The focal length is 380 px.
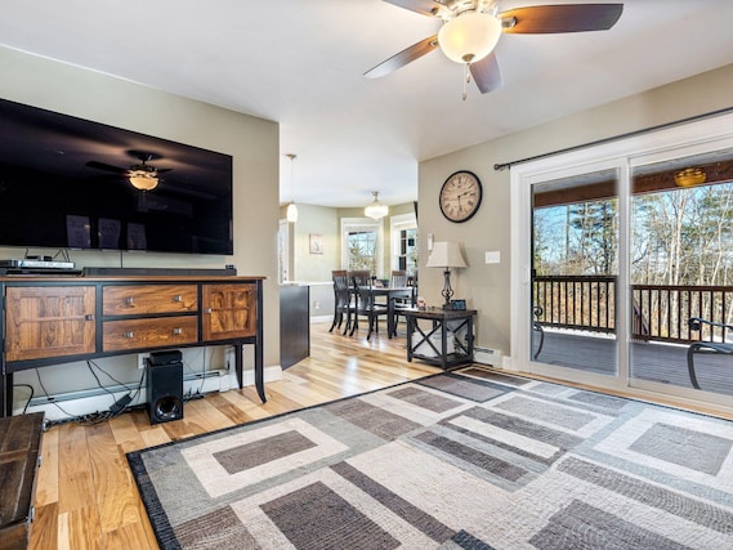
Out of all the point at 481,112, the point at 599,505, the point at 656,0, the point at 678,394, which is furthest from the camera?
the point at 481,112

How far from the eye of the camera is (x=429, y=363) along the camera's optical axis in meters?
3.87

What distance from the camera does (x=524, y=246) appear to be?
141 inches

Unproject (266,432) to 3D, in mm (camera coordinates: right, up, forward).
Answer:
(-591, -929, 2239)

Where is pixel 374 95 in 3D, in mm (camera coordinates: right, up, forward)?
(64, 1399, 2941)

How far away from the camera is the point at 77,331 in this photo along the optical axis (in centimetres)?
208

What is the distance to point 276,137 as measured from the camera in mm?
3454

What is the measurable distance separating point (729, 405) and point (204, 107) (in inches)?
173

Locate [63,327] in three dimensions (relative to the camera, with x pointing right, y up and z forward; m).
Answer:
(-1.61, -0.28, 2.05)

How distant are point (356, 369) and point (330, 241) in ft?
14.8

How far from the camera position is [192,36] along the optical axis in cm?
220

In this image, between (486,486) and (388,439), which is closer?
(486,486)

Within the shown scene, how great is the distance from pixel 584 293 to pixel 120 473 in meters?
4.61

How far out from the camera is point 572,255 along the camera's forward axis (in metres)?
3.45

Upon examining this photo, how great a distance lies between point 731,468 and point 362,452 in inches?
69.8

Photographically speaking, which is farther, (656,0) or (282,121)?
(282,121)

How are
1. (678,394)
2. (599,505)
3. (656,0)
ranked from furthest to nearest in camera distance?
1. (678,394)
2. (656,0)
3. (599,505)

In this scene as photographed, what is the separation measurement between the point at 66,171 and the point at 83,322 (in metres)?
1.02

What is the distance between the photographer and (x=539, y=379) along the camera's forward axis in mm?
3316

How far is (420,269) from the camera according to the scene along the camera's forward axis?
15.2 ft

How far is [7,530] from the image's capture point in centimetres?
78

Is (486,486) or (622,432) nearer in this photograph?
(486,486)

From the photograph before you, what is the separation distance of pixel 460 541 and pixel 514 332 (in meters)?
2.60
